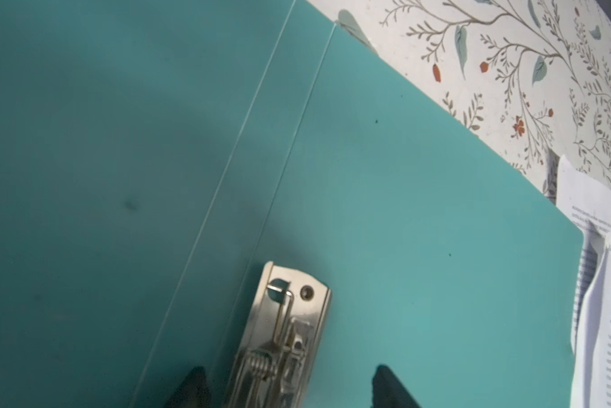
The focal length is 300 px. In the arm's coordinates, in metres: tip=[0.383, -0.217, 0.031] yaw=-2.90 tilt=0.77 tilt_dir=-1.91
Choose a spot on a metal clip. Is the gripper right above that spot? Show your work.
Metal clip: pixel (286, 338)
Where the gripper would land: (281, 382)
Offset right in the picture: about 0.003 m
Offset up in the picture: about 0.013 m
Picture right, in the arm's axes = (cos(yaw), sin(yaw)) = (cos(-2.90), sin(-2.90)) = (-0.971, -0.239)
Picture up, in the arm's axes = (-sin(yaw), cos(yaw)) = (0.239, -0.971)
Move = offset right * picture right + offset up * picture up = 0.003 * (-0.971, -0.239) + 0.013 * (0.239, -0.971) = (0.000, -0.013) m
Target = tip + move = (0.383, -0.217) + (0.000, -0.013) = (0.383, -0.230) m
Length of the move = sqrt(0.000^2 + (-0.013)^2) = 0.013 m
Lined up (within 0.02 m)? 0.013 < 0.02, so yes
